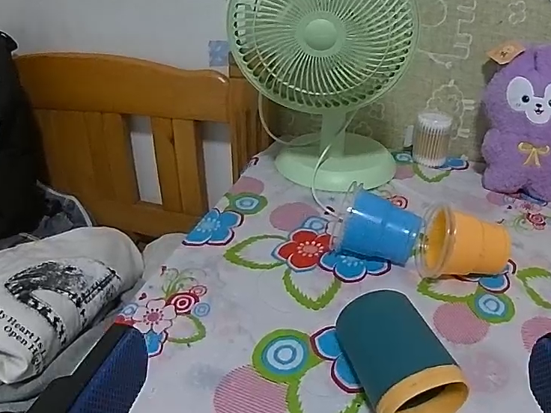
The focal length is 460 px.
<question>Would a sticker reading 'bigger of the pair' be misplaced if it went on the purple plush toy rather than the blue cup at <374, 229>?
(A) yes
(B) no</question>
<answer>(B)</answer>
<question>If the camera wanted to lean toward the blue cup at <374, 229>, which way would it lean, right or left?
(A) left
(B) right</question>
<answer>(B)</answer>
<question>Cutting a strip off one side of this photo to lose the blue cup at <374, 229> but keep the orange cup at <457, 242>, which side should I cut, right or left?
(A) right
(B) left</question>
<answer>(B)</answer>
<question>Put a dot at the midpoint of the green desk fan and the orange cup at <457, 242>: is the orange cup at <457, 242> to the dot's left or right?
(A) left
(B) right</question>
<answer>(B)</answer>
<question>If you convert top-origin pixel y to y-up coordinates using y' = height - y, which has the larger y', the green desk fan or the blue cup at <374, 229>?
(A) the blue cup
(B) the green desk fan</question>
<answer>(B)</answer>
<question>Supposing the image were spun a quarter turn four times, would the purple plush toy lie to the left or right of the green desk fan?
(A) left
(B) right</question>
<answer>(B)</answer>
